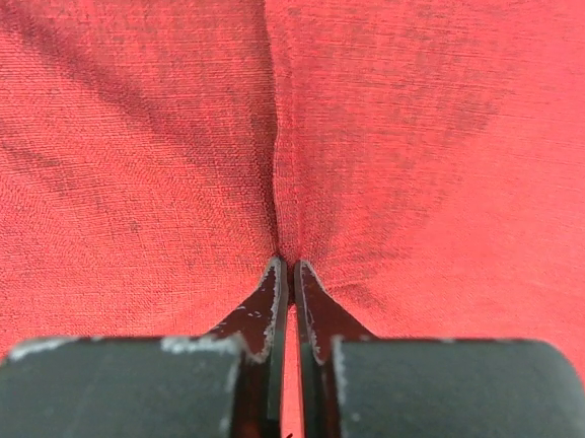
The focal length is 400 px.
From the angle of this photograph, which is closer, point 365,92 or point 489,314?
point 365,92

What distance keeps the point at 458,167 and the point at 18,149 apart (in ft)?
0.53

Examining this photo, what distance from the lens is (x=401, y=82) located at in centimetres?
14.8

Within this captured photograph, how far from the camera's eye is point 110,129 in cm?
13.4

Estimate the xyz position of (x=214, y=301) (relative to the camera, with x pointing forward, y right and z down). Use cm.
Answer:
(15.3, -3.0, 3.2)

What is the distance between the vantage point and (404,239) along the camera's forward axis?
160mm

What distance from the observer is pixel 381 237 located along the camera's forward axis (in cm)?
15.8

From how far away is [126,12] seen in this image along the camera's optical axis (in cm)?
12.6

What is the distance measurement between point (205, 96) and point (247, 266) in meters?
0.06

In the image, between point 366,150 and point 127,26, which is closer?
point 127,26

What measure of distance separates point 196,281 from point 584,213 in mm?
171

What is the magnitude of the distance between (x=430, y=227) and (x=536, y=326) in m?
0.08

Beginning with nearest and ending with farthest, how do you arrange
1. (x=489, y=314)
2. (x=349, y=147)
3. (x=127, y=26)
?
(x=127, y=26) < (x=349, y=147) < (x=489, y=314)

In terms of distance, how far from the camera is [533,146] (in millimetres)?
164

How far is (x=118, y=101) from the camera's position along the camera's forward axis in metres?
0.13

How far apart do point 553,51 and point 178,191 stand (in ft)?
0.51

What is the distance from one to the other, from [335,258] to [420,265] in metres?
0.04

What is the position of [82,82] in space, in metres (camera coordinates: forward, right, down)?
(0.130, -0.069, -0.045)

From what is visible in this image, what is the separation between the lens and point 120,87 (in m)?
0.13

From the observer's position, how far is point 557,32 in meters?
0.15

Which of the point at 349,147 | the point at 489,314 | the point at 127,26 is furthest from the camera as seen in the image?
the point at 489,314

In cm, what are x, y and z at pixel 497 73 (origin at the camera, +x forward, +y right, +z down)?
(15.4, 8.1, -5.7)

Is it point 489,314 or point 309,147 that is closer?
point 309,147
